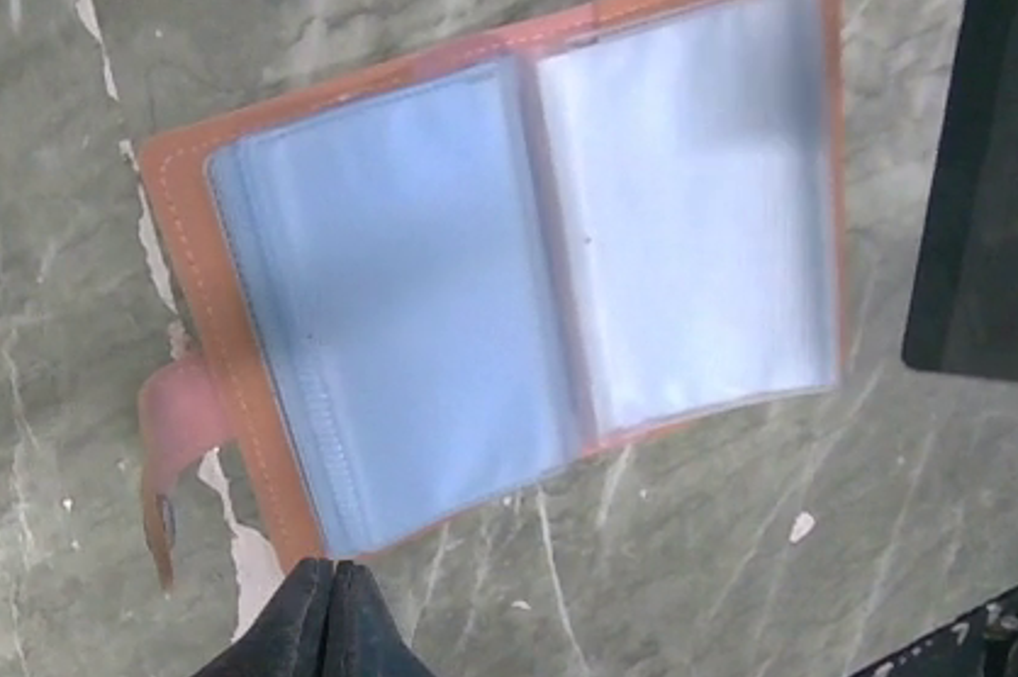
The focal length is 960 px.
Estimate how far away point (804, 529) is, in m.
0.299
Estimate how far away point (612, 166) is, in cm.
20.9
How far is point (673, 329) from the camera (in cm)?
22.7
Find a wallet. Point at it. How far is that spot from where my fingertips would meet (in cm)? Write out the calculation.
Where the fingertips would meet: at (383, 589), depth ≈ 14.9 cm
Wallet: at (488, 256), depth ≈ 20.6 cm
Ahead = object depth - fingertip depth = 20.6 - 14.9 = 5.7 cm
Right of the fingertips ≈ 2.3 cm
Down from the fingertips ≈ -6.5 cm
Total distance = sqrt(ahead^2 + right^2 + down^2) = sqrt(5.7^2 + 2.3^2 + (-6.5)^2) = 8.9 cm
